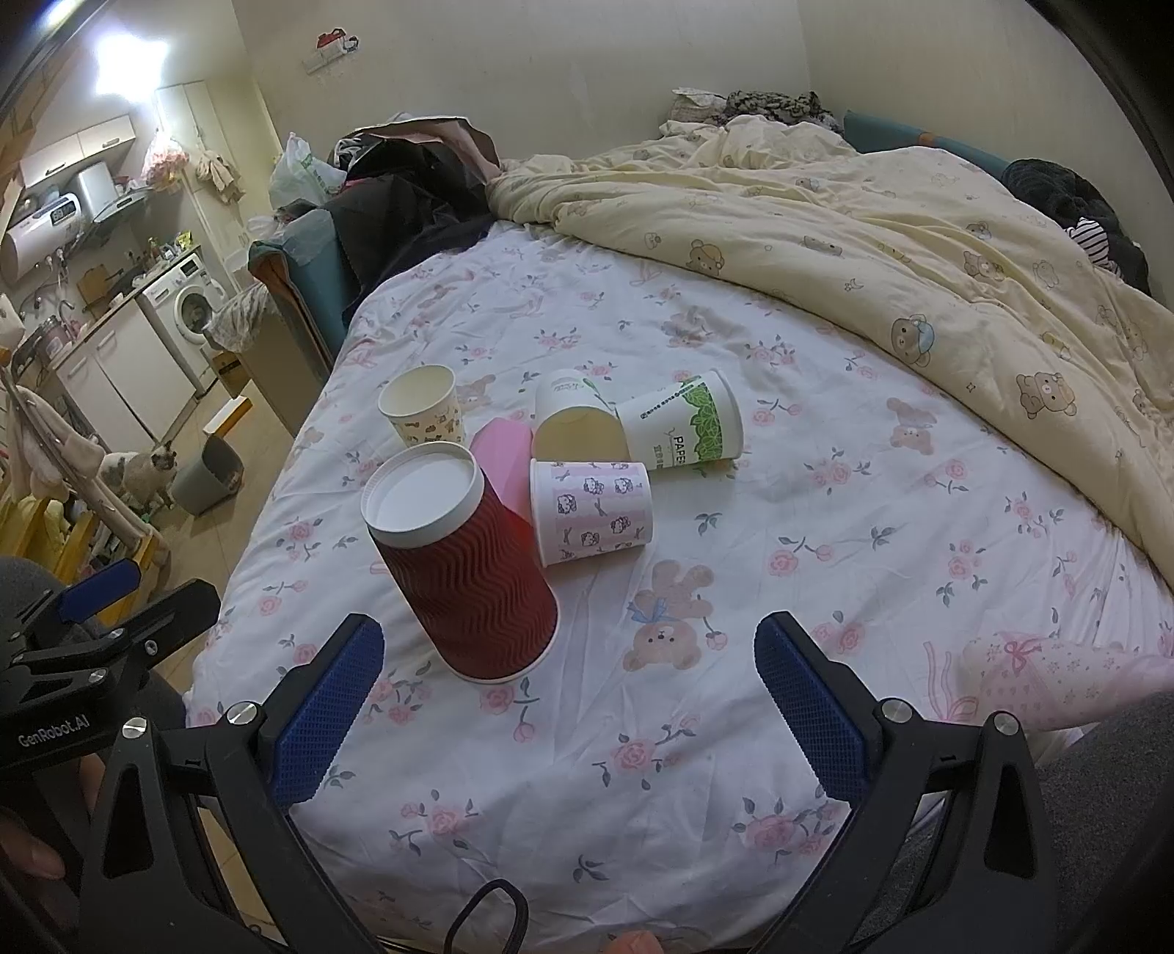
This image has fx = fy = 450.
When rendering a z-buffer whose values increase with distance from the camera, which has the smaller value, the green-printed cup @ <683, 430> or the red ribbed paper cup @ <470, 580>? the red ribbed paper cup
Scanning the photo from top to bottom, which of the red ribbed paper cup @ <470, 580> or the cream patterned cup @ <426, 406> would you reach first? the cream patterned cup
